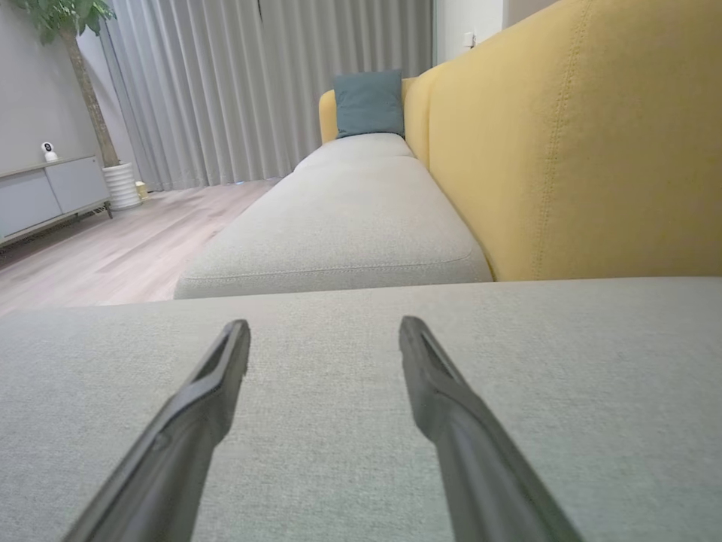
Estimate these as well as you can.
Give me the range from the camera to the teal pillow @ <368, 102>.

Around 255.3cm.

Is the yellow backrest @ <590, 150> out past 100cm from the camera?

no

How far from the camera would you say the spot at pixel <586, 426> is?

Close to 22.0cm.

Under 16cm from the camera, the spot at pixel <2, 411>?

no

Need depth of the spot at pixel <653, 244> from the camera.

49.8cm.

